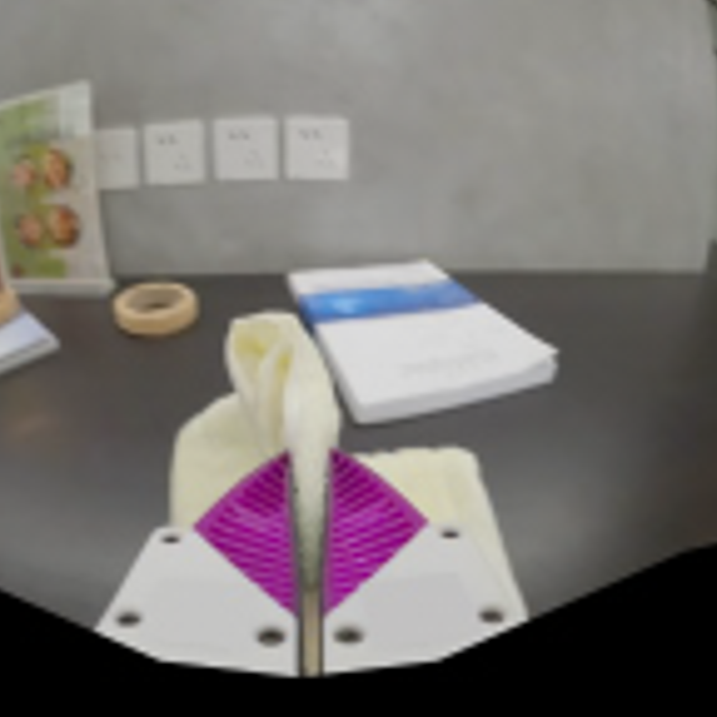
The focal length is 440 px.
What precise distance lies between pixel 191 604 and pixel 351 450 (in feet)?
0.842

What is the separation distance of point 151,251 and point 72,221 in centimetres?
13.2

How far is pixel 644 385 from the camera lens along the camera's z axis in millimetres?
403

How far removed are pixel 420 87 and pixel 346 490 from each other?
0.587m

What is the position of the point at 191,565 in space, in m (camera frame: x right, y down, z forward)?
(-0.036, 0.050, 0.088)

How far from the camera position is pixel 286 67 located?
48.6cm

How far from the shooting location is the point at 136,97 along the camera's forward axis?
1.530 ft

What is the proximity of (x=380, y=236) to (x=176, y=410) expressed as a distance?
0.405m

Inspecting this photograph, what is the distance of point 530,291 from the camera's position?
2.039 ft

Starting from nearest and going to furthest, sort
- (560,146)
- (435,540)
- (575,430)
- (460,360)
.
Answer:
(435,540) < (575,430) < (460,360) < (560,146)

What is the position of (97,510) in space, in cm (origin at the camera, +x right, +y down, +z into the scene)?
(-17.2, 11.4, 24.8)

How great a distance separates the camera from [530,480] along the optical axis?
0.303m

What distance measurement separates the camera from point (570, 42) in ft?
1.680

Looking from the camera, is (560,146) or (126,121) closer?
(126,121)

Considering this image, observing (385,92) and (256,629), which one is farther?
(385,92)

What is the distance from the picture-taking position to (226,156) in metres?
0.532

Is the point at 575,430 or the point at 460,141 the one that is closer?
the point at 575,430

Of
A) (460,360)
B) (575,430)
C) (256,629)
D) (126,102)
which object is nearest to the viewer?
(256,629)

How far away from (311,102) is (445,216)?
262mm

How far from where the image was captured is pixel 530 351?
41.8 centimetres

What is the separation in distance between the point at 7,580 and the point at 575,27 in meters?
0.962

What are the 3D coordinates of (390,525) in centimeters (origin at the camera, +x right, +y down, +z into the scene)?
(1.0, 4.5, 11.0)

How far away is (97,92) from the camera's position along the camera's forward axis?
0.448 metres
